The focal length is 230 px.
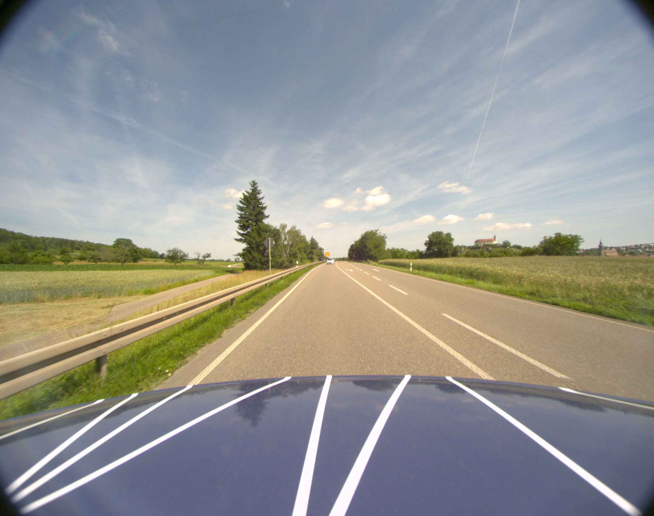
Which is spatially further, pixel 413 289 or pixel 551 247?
pixel 551 247

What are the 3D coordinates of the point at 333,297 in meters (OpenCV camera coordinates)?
(0.26, 1.65, 9.56)

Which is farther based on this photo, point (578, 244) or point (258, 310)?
point (578, 244)

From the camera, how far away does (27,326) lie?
1289 centimetres

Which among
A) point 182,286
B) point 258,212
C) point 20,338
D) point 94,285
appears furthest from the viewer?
point 258,212

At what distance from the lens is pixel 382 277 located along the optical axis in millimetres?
19071

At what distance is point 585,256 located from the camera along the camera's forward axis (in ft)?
111

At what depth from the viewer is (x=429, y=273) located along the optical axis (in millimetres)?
21940

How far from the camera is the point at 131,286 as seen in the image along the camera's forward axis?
73.7ft

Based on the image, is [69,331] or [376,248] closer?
[69,331]

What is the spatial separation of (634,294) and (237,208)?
55.8 m

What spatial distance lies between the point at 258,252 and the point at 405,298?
138ft

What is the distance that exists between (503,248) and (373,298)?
79.7 m

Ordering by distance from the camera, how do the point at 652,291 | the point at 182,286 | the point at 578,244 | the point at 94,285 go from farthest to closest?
1. the point at 578,244
2. the point at 182,286
3. the point at 94,285
4. the point at 652,291

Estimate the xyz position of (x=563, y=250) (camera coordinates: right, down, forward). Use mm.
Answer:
(68414, -2005, 66607)

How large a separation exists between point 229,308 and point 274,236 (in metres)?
41.7

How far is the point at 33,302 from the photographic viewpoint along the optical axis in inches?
771

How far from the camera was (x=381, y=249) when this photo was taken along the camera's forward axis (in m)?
71.4

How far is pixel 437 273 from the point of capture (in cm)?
2128

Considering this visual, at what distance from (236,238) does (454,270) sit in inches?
1811

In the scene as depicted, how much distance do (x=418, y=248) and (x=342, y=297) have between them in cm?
6814

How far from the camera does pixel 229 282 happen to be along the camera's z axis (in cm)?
2246

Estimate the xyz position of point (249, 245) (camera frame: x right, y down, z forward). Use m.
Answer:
(-16.07, -2.68, 48.44)
